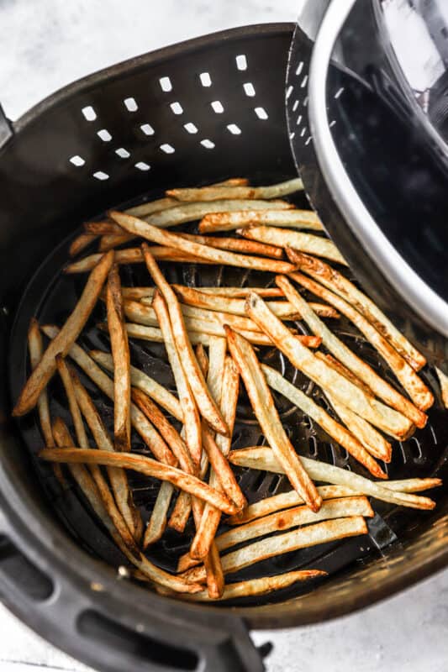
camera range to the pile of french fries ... 47 cm
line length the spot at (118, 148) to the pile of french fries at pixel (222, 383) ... 14 cm
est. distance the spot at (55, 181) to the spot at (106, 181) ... 4 cm
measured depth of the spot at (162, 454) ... 45 cm
